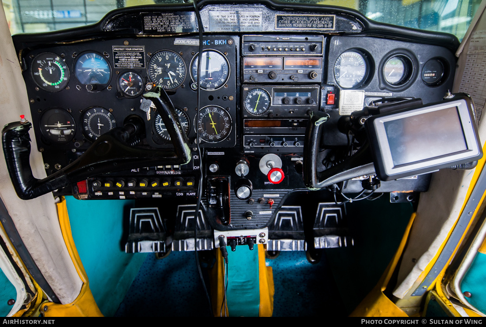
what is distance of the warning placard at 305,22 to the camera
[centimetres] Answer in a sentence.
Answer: From where the picture was taken, the warning placard at 305,22 is about 60.8 centimetres away.
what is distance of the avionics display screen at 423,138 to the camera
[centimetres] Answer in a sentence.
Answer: From where the picture was taken, the avionics display screen at 423,138 is about 45.9 centimetres away.
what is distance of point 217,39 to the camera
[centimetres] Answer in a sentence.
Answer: From where the picture was taken, point 217,39 is about 61.6 centimetres away.
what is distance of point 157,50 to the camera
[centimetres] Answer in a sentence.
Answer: From where the picture was taken, point 157,50 is about 62.2 centimetres away.
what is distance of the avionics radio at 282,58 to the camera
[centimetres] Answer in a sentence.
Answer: From where the picture was taken, the avionics radio at 282,58 is about 63.2 centimetres away.
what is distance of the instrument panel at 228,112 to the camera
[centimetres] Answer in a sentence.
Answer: From where the picture was taken, the instrument panel at 228,112 is about 65.2 centimetres away.
